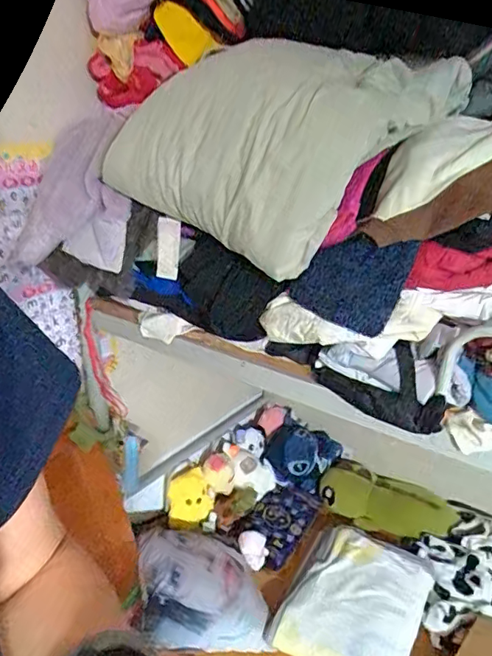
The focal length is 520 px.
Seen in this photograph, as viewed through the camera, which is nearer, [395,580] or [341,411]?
[341,411]

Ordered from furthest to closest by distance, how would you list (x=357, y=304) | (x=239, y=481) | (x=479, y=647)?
(x=239, y=481) → (x=479, y=647) → (x=357, y=304)

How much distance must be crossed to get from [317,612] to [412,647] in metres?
0.251

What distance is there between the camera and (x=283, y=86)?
0.878 meters

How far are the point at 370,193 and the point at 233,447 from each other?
1319 millimetres

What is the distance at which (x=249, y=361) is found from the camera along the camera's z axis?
1062 millimetres

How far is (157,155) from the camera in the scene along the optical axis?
3.320 feet

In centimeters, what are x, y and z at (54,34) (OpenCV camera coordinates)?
(-44.0, -67.6, 120.6)

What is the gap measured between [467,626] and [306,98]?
1408 millimetres

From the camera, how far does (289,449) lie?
2.014m

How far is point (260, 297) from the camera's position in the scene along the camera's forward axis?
1033mm

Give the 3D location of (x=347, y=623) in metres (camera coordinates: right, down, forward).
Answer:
(0.270, 0.787, 1.397)

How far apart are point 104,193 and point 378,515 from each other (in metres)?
1.405

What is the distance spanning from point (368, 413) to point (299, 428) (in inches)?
47.15

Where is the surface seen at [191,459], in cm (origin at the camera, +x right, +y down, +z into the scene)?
(-20.1, 48.8, 194.4)

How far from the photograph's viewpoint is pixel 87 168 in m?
1.152

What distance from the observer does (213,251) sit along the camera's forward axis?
3.642ft

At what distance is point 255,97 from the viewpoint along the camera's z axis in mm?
925

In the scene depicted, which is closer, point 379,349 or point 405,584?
point 379,349

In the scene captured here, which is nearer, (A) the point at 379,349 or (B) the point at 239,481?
(A) the point at 379,349

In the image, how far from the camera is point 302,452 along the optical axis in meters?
2.006

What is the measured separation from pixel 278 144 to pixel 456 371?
48.0 cm

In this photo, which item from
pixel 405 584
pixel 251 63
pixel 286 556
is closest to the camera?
pixel 251 63
